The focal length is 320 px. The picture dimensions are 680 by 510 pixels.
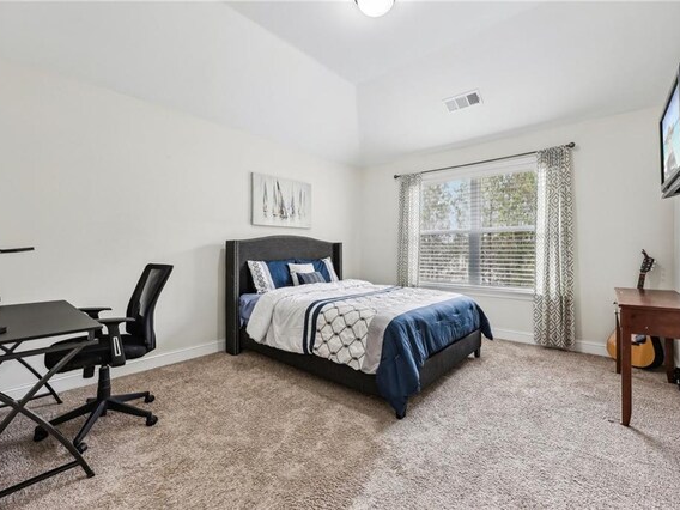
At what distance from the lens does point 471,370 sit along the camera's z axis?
2932 millimetres

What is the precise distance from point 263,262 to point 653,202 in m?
4.02

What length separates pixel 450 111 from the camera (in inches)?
150

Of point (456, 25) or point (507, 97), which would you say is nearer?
point (456, 25)

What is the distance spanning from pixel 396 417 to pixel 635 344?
2473mm

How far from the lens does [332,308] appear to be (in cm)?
264

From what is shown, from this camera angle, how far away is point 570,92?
10.5ft

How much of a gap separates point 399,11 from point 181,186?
2570mm

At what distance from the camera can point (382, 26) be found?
288 centimetres

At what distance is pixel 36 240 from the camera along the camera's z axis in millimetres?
2497

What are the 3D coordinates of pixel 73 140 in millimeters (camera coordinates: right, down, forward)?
(-2162, -929, 2668)

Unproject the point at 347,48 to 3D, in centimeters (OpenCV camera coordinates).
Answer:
(8, -203, 318)

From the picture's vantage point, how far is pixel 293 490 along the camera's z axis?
4.86 feet

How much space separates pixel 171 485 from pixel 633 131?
4.68 metres

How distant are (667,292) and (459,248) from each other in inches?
88.2

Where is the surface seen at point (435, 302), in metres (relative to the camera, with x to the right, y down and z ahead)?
(0.84, 0.42, 2.83)

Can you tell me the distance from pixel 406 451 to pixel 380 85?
371 cm

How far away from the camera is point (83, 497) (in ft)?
4.76

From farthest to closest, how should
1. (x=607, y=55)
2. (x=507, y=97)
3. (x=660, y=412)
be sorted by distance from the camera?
1. (x=507, y=97)
2. (x=607, y=55)
3. (x=660, y=412)

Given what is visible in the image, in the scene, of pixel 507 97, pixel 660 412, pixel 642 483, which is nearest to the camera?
pixel 642 483

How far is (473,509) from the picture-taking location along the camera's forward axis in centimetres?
135

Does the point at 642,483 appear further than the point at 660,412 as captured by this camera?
No

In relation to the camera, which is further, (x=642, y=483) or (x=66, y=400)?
(x=66, y=400)
